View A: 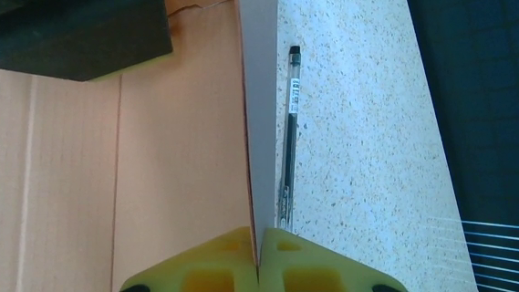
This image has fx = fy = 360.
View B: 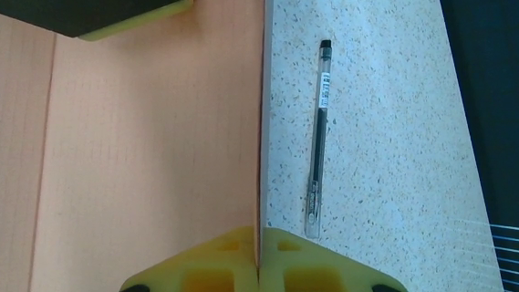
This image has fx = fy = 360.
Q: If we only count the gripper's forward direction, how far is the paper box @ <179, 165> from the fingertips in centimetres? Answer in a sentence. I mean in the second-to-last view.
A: The paper box @ <179, 165> lies ahead of the gripper tips, along the gripper axis, by 5.7 cm.
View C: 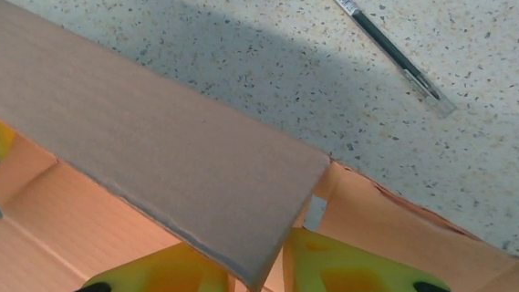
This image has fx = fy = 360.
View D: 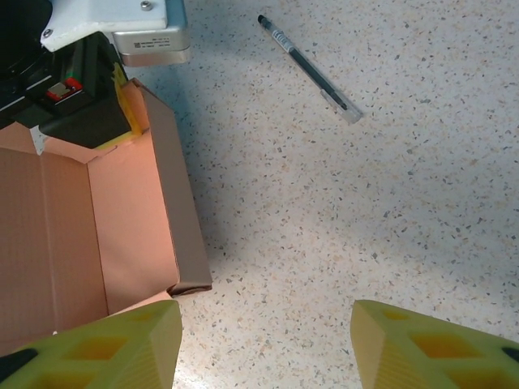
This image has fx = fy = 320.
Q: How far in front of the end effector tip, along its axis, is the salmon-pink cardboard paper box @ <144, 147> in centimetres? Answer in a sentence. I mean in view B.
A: Along the gripper's pointing direction, the salmon-pink cardboard paper box @ <144, 147> lies ahead of the fingertips by 5.0 cm.
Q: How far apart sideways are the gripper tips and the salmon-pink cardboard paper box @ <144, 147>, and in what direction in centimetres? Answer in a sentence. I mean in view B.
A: The left/right displacement of the salmon-pink cardboard paper box @ <144, 147> relative to the tool tip is 4.4 cm left.
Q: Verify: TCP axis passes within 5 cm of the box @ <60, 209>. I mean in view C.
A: no
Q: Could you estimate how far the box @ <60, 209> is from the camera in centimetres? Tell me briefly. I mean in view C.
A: The camera is separated from the box @ <60, 209> by 17.7 cm.
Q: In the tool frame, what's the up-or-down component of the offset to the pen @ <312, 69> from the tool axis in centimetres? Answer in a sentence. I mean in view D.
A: In the wrist view, the vertical jog that puts the tool tip in line with the pen @ <312, 69> is 5.1 cm up.
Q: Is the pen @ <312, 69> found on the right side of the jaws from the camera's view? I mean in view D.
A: yes
